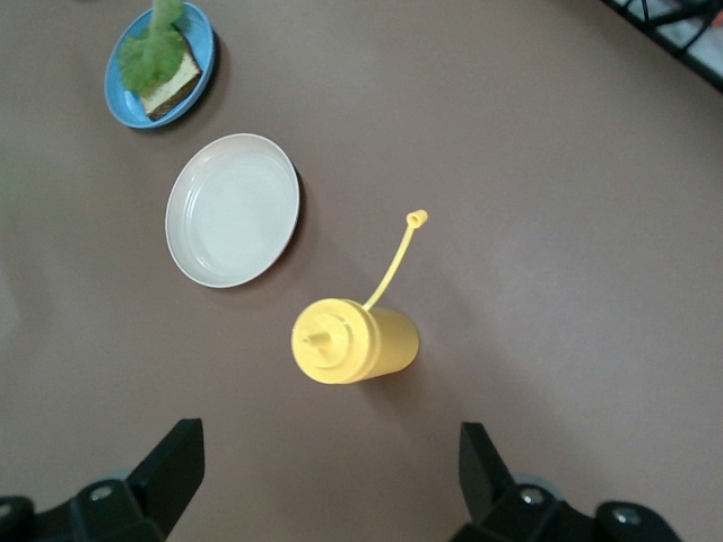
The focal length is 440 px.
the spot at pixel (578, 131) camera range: 44.0 centimeters
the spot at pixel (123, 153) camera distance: 65.9 centimeters
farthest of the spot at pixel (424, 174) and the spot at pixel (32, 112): The spot at pixel (32, 112)
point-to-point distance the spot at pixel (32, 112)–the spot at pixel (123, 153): 25.1 centimeters
